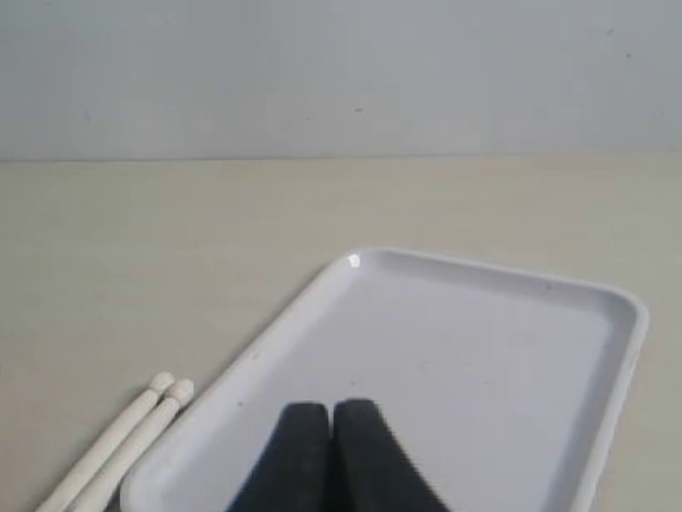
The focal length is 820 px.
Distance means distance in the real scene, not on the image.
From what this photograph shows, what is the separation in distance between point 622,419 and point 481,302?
115 millimetres

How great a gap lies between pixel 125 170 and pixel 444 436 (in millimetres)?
416

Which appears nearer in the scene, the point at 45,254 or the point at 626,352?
the point at 626,352

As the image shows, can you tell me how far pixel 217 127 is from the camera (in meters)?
0.685

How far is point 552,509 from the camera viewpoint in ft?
1.172

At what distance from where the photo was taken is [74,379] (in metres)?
0.459

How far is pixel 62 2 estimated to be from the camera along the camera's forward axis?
2.085 ft

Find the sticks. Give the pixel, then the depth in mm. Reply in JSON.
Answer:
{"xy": [57, 507], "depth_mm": 378}

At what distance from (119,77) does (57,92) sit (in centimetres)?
6.0

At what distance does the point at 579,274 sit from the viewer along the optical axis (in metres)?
0.509

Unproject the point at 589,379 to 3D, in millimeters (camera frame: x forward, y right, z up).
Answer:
(426, 126, -63)

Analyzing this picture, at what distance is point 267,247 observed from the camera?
1.861 feet

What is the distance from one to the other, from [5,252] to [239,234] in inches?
6.72

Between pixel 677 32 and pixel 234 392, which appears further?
pixel 677 32

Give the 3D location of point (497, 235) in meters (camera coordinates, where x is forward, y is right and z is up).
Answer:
(0.558, 0.106, 0.014)

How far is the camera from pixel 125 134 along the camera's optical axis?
702 mm

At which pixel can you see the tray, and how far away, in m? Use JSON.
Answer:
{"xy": [487, 351], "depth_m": 0.451}

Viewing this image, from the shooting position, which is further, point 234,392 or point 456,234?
point 456,234

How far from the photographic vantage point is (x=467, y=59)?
0.620 m
